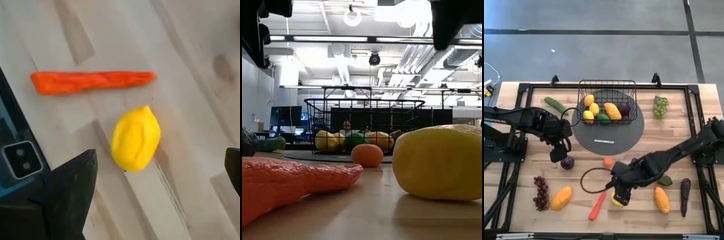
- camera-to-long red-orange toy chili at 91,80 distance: 252 mm
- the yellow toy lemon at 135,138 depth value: 214 mm
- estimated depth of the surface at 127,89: 255 mm
